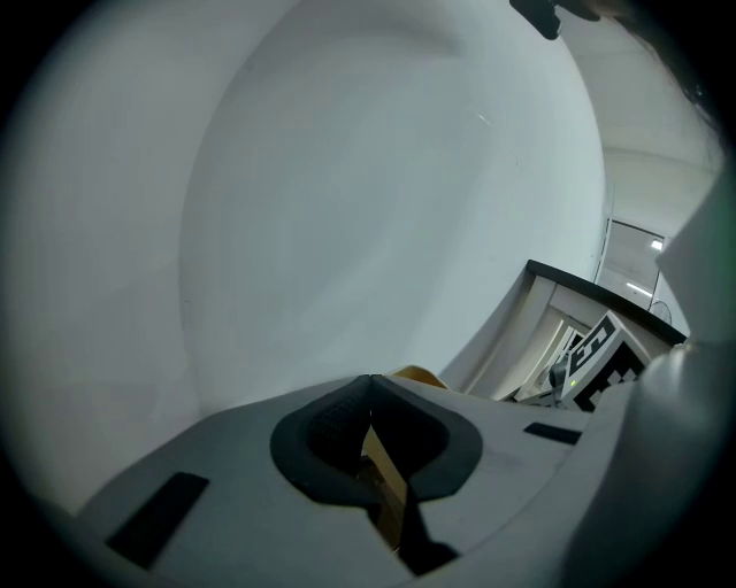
Does point 257,314 appear deeper in the image than point 416,399? Yes.
From this vantage point, how far off is point 299,379? 8.3 in.
How far is point 401,233 from me, looking through this camera? 7.3 in.
